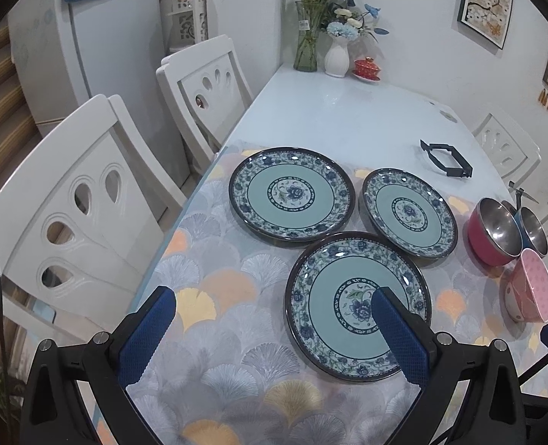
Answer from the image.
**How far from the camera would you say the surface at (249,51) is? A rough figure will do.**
65 centimeters.

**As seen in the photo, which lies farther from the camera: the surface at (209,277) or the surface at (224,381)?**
The surface at (209,277).

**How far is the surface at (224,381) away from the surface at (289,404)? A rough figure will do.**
7 centimeters.

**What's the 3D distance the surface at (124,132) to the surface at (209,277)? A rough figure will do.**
28 centimeters.

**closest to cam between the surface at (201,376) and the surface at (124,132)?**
The surface at (201,376).

